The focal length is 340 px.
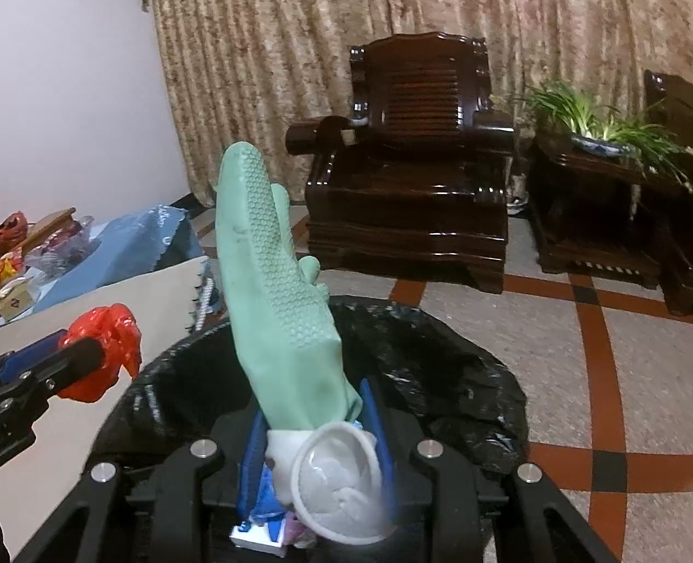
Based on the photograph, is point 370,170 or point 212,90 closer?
point 370,170

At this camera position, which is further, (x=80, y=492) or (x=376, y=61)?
(x=376, y=61)

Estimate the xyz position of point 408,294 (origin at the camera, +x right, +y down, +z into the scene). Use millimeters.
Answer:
(226, 46, 1213)

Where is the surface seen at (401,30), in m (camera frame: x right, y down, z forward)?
(0.314, -1.301, 1.372)

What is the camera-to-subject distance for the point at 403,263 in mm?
1389

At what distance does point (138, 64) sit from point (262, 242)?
272.2cm

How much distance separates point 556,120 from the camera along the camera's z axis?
1.141 m

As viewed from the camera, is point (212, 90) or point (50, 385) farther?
point (212, 90)

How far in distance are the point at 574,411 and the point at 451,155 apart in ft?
4.003

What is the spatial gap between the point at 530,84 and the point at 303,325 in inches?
69.05

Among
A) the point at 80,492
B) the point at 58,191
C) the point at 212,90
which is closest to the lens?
the point at 80,492

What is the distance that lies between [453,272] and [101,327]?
1.274m

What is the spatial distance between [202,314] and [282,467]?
46.0 cm

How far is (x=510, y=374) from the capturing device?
21.7 centimetres

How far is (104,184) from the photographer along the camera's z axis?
1.725m

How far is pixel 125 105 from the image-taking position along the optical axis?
1748 mm

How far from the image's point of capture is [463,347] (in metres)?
0.250

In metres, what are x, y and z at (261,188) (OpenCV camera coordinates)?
(-0.031, -0.035, 0.120)

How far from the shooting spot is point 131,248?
0.781 m

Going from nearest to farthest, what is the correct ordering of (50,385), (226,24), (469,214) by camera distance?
(50,385), (469,214), (226,24)

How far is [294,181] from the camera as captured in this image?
2.207m

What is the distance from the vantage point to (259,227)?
0.374ft

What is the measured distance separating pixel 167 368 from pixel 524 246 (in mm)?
1502
